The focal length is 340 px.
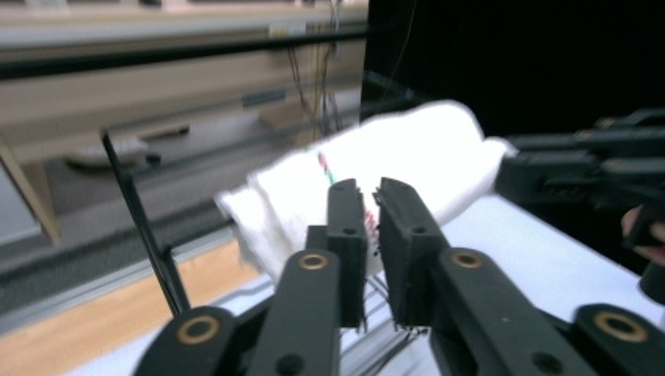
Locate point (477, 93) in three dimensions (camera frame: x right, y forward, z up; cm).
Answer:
(56.7, 133.1, 37.4)

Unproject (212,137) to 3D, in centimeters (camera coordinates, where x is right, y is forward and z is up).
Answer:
(-69.4, 195.7, 29.5)

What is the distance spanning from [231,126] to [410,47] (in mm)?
1192

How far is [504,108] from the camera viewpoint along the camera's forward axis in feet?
4.089

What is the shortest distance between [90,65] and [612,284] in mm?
1085

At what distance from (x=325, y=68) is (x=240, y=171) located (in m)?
0.653

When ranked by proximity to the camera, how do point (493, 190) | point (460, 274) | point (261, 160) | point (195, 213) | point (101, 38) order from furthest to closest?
point (261, 160), point (195, 213), point (101, 38), point (493, 190), point (460, 274)

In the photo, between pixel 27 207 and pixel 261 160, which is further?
pixel 261 160

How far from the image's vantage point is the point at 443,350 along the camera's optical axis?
0.068 meters

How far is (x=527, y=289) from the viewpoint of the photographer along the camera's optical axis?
0.448 m

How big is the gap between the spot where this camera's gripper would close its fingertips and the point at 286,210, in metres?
0.034

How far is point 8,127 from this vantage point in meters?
1.030

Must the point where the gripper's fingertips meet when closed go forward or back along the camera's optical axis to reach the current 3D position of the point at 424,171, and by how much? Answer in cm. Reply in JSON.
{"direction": "forward", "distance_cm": 4.5}

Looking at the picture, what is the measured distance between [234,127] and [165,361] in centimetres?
212.7

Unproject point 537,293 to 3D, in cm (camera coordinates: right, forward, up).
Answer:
(26.7, 44.3, -13.8)

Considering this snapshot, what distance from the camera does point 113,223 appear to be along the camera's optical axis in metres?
1.353

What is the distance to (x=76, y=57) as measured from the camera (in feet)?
2.511

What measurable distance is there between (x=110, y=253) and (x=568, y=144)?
1.439m

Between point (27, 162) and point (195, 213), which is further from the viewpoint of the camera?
point (195, 213)

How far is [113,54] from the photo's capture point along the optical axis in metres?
0.804

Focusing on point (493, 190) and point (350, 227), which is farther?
point (493, 190)

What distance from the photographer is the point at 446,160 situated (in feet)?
0.545

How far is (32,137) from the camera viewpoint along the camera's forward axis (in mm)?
1076

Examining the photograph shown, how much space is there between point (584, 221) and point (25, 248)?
1.904 m

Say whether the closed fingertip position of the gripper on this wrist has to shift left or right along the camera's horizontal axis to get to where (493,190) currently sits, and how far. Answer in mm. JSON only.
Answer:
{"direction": "right", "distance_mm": 75}

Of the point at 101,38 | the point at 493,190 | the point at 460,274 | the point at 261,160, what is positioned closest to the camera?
the point at 460,274

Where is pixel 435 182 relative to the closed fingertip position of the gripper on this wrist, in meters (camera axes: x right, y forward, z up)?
(0.038, 0.045, 0.010)
